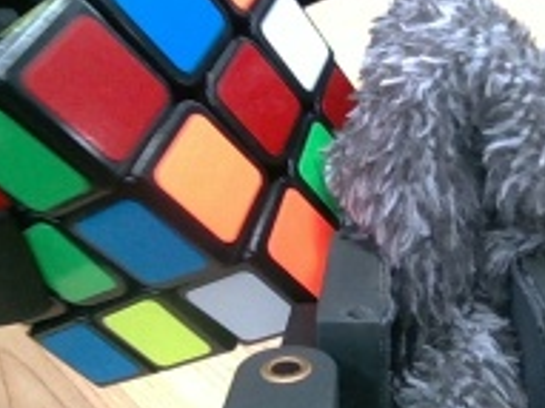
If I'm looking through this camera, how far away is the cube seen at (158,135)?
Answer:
Roughly 9.2 centimeters.
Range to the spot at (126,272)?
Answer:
Roughly 10.1 centimeters.
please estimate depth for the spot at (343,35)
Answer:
Roughly 51.2 centimeters.
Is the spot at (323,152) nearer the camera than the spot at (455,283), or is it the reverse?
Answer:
The spot at (455,283).
